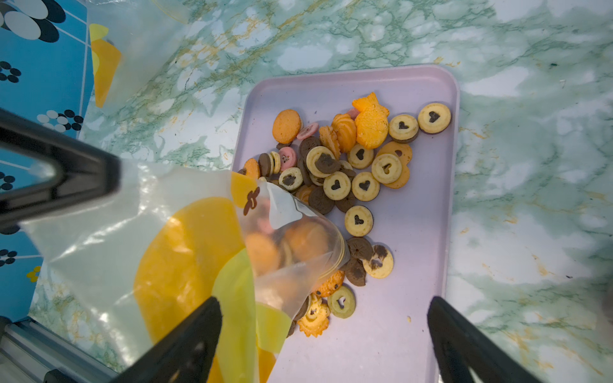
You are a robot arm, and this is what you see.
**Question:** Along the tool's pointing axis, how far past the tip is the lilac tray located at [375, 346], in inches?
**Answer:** Approx. 2.4 in.

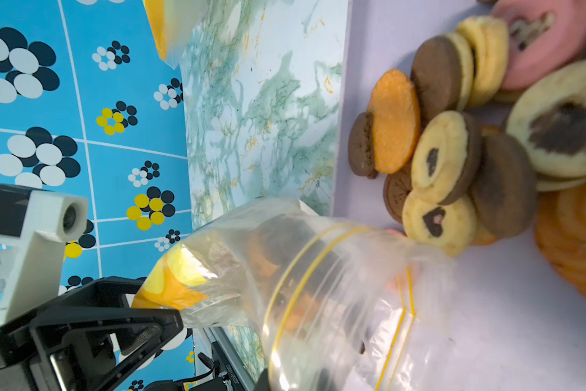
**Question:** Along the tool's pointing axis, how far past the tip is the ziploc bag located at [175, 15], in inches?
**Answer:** Approx. 11.8 in.

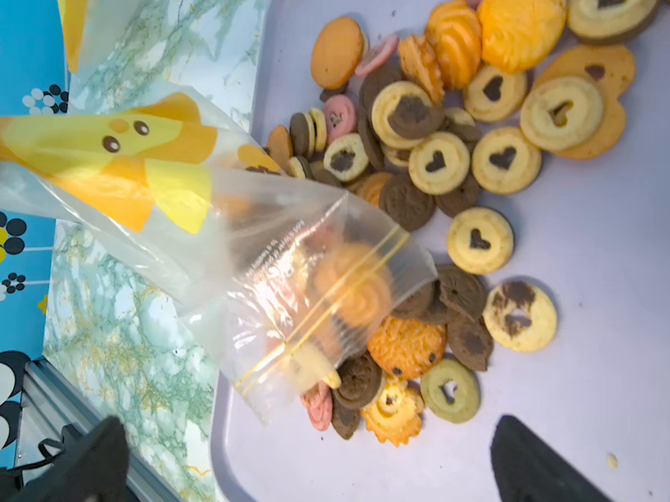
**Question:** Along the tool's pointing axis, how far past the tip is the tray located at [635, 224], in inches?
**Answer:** Approx. 3.1 in.

